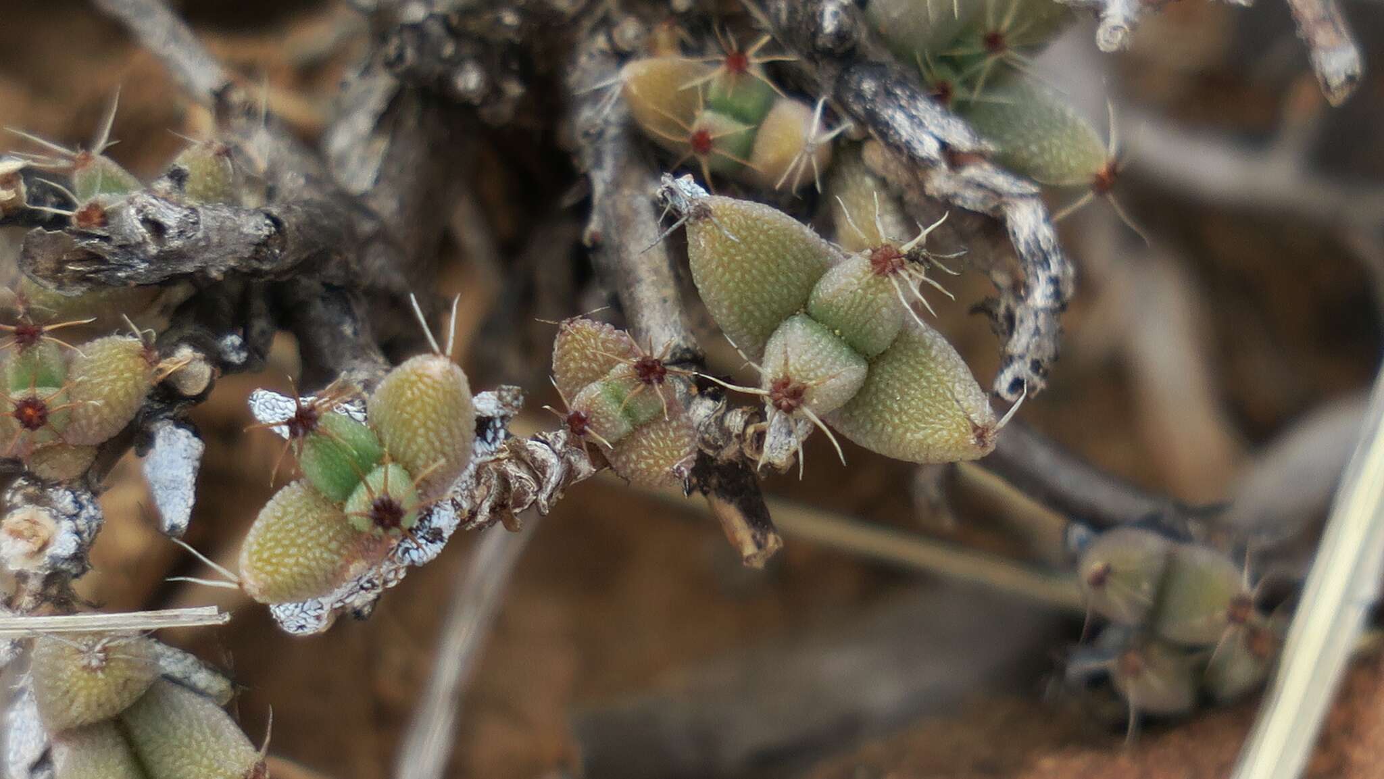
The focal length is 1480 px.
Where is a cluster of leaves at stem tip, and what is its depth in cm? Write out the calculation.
Location: (360, 479)
Edges: (252, 595), (457, 365)
Size in the image = √((457 - 252)² + (595 - 365)²) = 308 px
True size ≈ 1.1 cm
Distance = focal length × true size / size in the image = 1480 × 1.1 / 308 = 5.3 cm
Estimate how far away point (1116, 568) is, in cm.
6.8
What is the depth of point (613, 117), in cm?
7.0
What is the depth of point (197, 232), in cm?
5.8
